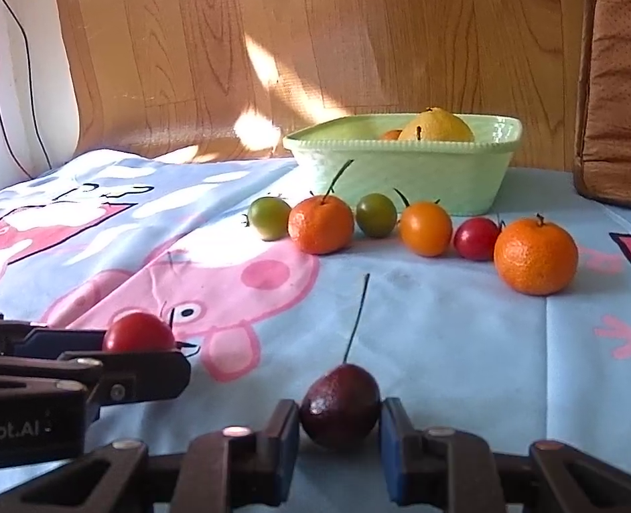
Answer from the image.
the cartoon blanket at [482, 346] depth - 20 cm
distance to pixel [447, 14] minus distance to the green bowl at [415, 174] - 13 cm
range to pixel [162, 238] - 36 cm
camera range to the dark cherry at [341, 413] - 13 cm
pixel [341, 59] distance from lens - 53 cm
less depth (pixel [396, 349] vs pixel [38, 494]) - pixel [38, 494]
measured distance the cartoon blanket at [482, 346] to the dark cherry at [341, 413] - 9 cm
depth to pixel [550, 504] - 7 cm
